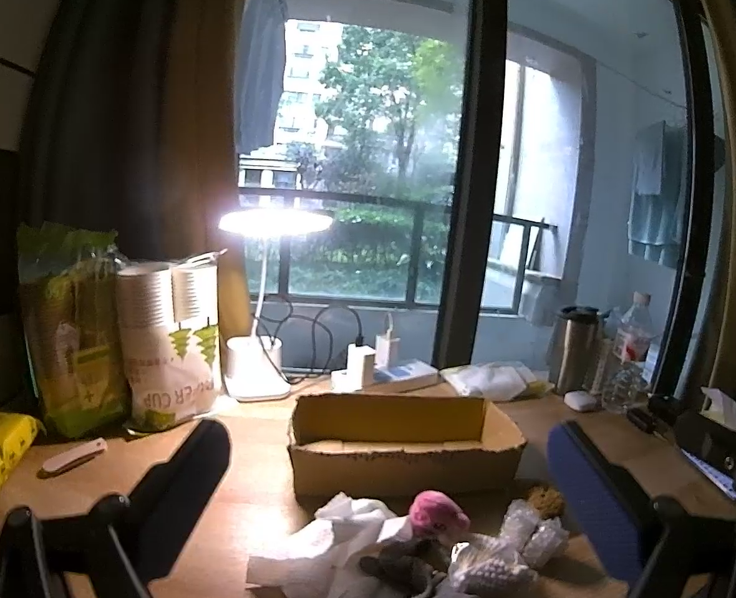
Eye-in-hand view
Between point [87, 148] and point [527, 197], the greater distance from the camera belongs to point [527, 197].
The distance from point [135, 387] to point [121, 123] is 39.6 centimetres.
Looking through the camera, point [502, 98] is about 70.4 centimetres away.
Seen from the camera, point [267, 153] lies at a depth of 71.9 centimetres.
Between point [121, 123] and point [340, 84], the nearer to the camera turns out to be point [121, 123].
